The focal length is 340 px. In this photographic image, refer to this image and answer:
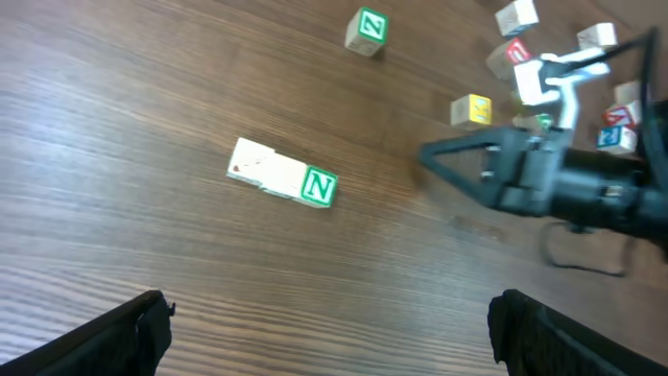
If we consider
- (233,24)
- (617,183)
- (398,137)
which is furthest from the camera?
(398,137)

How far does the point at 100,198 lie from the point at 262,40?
0.19 m

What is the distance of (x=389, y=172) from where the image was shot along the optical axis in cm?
35.2

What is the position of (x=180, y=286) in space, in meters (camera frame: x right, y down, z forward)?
(-0.126, 0.080, 0.275)

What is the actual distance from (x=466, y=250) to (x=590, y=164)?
0.549ft

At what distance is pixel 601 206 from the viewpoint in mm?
240

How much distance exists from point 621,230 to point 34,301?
0.43 metres

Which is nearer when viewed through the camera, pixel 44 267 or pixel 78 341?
pixel 78 341

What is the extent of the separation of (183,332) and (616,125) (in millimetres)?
582

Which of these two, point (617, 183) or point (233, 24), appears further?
point (233, 24)

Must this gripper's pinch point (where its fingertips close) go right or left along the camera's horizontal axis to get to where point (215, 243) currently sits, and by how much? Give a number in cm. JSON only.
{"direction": "left", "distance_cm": 10.0}

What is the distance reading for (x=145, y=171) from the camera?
272mm

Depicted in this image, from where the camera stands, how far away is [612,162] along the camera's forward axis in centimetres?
24.0

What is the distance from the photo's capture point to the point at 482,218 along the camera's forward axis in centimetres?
39.2

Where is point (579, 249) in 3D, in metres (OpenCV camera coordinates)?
(0.328, 0.080, 0.448)

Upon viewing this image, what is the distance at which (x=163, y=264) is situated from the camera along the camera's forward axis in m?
0.27

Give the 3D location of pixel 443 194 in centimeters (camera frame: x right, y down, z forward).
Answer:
(12.0, 0.6, 37.5)

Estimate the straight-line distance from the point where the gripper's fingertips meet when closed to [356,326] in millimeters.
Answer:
253

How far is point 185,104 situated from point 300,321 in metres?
0.21

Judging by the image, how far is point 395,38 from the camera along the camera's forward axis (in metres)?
0.37

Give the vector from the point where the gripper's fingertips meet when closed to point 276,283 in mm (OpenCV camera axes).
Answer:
(-51, 51, 208)

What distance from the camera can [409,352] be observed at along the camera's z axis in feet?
1.13

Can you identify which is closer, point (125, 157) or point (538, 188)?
point (538, 188)

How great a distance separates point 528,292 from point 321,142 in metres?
0.31

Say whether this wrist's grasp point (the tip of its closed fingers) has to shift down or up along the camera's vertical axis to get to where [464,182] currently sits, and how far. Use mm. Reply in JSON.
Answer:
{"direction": "up", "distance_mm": 39}

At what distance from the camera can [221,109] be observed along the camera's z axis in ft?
0.97

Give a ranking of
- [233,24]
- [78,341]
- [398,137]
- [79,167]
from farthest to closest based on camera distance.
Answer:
[398,137], [233,24], [79,167], [78,341]
